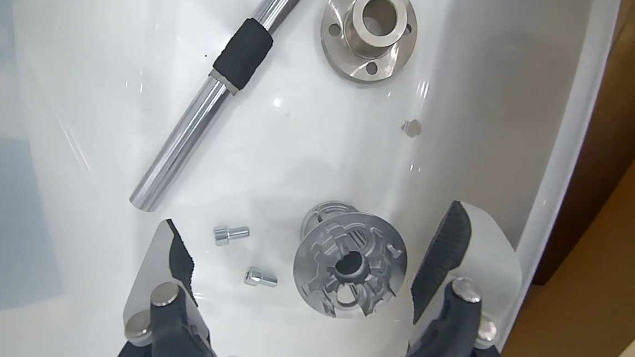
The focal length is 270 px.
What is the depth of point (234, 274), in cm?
18.7
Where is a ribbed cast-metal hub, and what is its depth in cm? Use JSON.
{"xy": [328, 259], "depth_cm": 11.3}
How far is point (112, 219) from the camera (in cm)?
17.1
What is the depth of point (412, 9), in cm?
15.7
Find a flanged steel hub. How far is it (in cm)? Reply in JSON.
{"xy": [355, 39], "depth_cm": 14.6}
